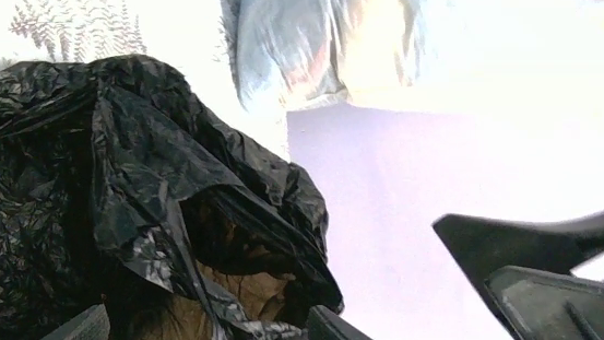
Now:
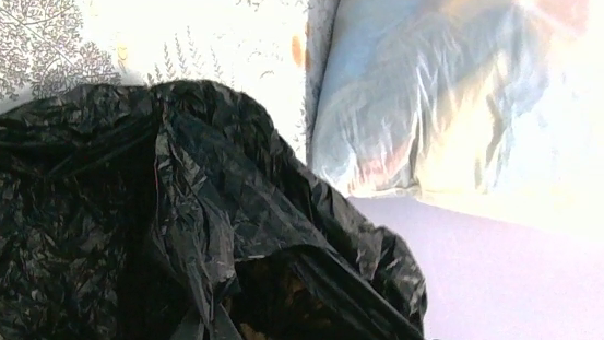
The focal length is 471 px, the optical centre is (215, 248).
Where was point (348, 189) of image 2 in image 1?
[280, 104]
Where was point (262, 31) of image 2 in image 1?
out of view
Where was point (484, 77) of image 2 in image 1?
out of view
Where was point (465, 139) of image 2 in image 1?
[379, 32]
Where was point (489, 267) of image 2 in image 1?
[436, 162]
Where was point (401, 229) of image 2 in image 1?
[349, 138]
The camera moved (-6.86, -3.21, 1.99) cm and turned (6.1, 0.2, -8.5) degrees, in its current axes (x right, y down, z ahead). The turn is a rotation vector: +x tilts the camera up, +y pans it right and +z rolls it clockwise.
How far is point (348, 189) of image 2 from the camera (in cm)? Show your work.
In image 1: (280, 104)
Lens distortion: small
With the camera's turn undone = (280, 104) rotated by (-6.1, -0.2, 8.5) degrees = (293, 168)
Shift in x = 293 − 348 = -55 px
Pixels from centre = 293 − 215 = 78 px
Depth = (focal length × move right − pixels from centre × move ahead) / shift = (471 × (-6.86) − 78 × 1.99) / (-55) = (-3231.06 − 155.22) / (-55) = -3386.28 / (-55) = 61.6 cm
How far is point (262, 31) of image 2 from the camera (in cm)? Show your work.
In image 1: out of view, so can't triangulate
Depth ≈ 47.3 cm
